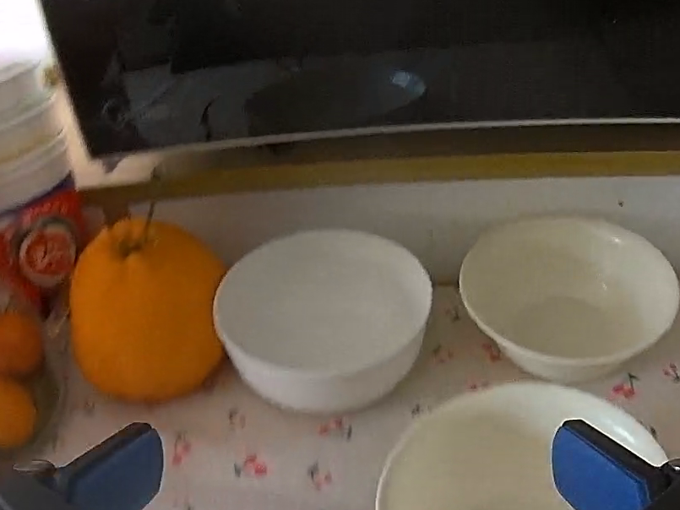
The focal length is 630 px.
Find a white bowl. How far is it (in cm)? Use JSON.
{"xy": [321, 317], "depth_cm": 35.1}
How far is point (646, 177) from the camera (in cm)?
33.9
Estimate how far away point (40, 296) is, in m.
0.359
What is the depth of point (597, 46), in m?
0.263
